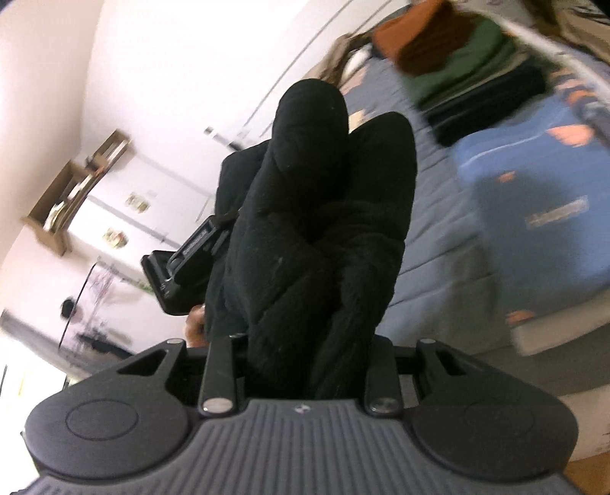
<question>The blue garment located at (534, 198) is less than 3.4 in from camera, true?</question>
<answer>No</answer>
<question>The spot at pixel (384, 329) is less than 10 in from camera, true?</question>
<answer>No</answer>
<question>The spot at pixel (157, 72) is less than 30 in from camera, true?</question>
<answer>No</answer>
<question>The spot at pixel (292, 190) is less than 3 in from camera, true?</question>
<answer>No</answer>
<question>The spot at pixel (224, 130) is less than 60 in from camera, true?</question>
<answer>No</answer>
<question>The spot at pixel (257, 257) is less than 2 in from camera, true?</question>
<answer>No</answer>
